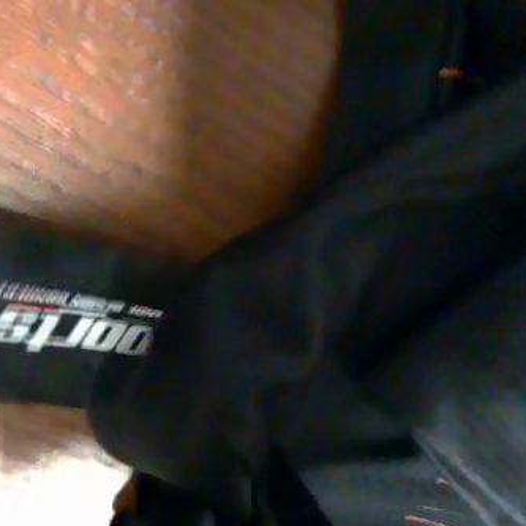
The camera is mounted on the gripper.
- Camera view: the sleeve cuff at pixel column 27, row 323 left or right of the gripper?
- Left.
